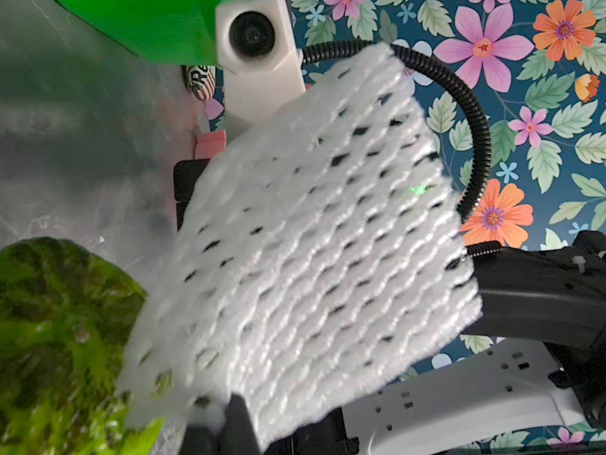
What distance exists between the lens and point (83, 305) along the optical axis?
123 millimetres

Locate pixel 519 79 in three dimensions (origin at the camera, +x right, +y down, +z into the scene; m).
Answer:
(0.347, -0.233, 0.766)

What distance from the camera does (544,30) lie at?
0.749 meters

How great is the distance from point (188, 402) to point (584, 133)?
85.7cm

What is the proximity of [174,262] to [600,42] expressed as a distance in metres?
0.867

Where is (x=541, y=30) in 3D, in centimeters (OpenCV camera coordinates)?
(37.7, -30.3, 74.9)

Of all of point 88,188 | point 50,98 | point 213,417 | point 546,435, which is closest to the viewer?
point 213,417

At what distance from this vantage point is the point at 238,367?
10.1cm

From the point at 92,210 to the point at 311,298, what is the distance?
0.187 metres

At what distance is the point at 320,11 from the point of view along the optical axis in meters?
0.734

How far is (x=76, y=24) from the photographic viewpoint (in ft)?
0.789

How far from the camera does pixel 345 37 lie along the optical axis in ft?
2.439

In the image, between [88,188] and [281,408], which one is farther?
[88,188]

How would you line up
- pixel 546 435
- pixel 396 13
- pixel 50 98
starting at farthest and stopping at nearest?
pixel 546 435 → pixel 396 13 → pixel 50 98

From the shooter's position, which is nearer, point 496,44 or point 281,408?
point 281,408

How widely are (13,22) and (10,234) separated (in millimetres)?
95

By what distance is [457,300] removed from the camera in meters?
0.127

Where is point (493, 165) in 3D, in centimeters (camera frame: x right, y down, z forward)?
(31.1, -10.4, 79.6)

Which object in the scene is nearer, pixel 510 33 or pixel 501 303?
pixel 501 303

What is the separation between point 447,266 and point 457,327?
0.049ft

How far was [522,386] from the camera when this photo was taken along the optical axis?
0.429 meters

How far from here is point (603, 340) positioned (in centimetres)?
39.6

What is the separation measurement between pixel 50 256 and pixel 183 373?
62 millimetres
